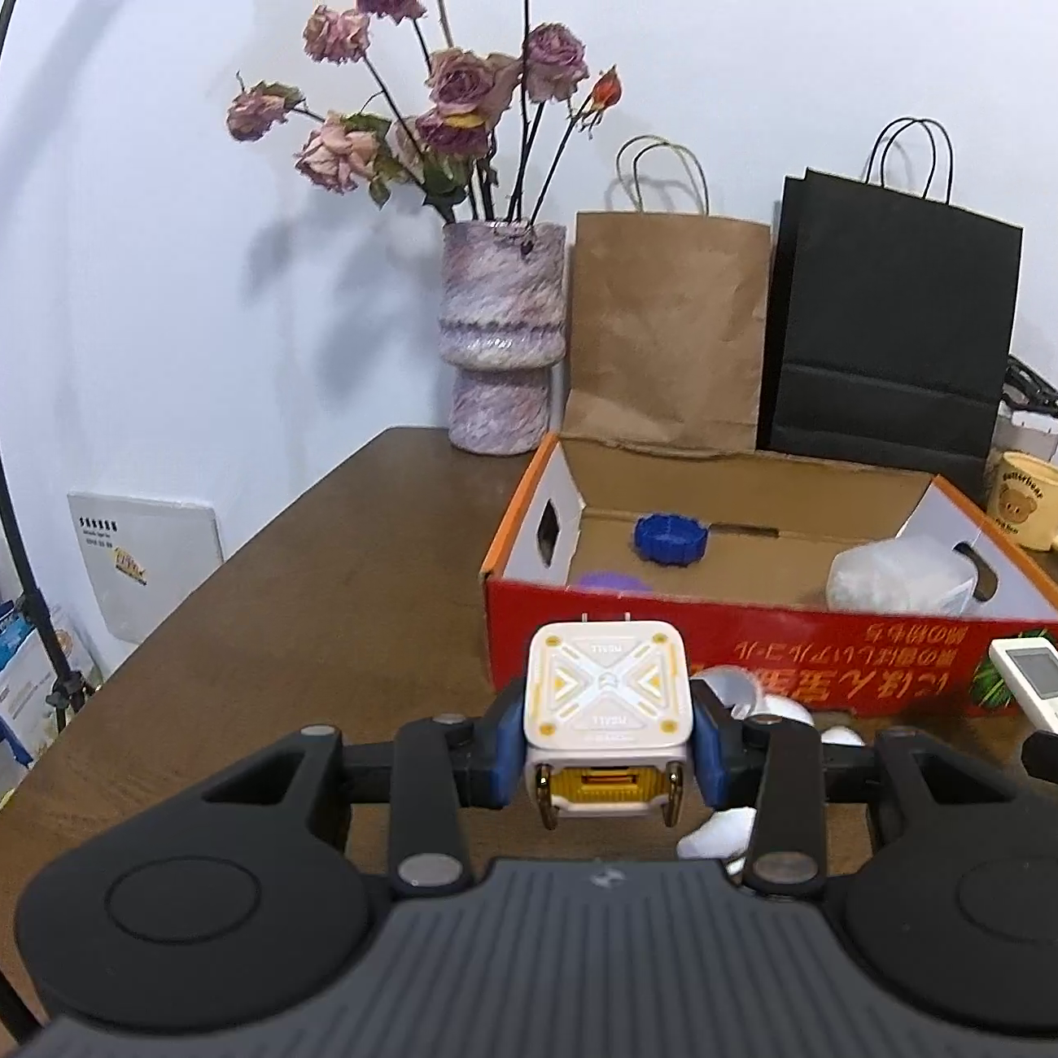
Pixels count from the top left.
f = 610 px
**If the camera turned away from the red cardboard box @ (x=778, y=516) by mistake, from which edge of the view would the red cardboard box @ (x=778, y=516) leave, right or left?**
right

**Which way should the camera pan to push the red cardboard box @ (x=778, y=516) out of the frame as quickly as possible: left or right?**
left

